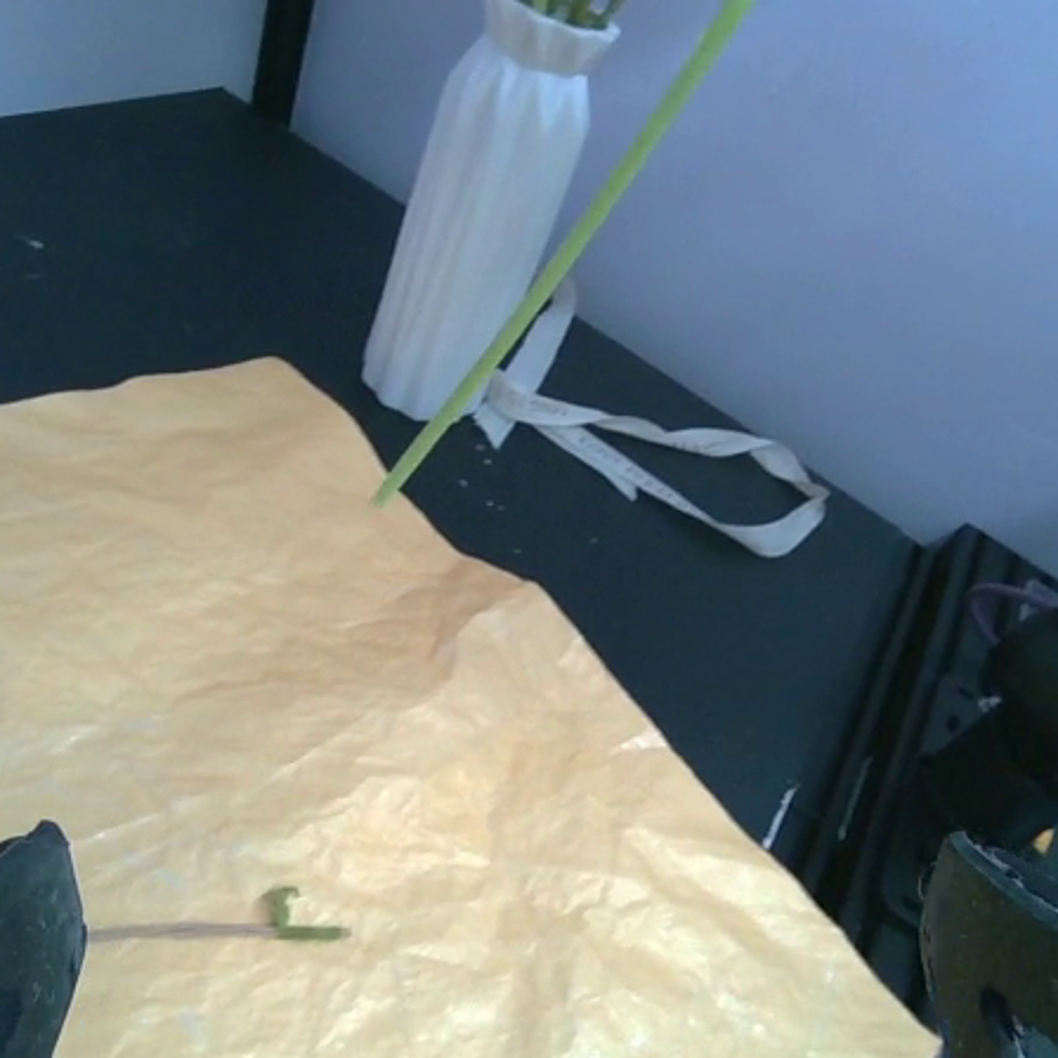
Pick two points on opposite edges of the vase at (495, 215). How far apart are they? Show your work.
True size ≈ 7.8 cm
Edge pixels: (413, 188), (548, 233)
Apparent size = √((548 − 413)² + (233 − 188)²) = 142 px
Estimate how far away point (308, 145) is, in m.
0.801
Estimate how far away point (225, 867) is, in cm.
35.2
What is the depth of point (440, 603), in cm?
47.4
